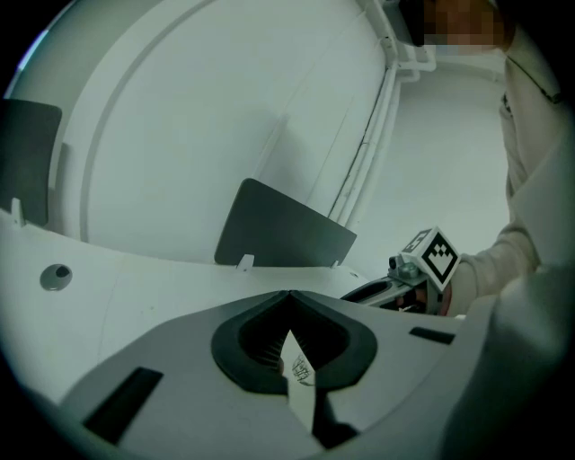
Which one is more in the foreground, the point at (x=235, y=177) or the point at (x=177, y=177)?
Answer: the point at (x=177, y=177)
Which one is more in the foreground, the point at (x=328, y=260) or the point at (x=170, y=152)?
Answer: the point at (x=170, y=152)
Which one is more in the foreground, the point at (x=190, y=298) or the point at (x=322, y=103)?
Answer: the point at (x=190, y=298)
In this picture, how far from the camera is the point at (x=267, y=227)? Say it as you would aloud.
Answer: three hundred seventy-six millimetres
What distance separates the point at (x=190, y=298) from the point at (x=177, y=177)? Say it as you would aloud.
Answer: two hundred eighty-one millimetres
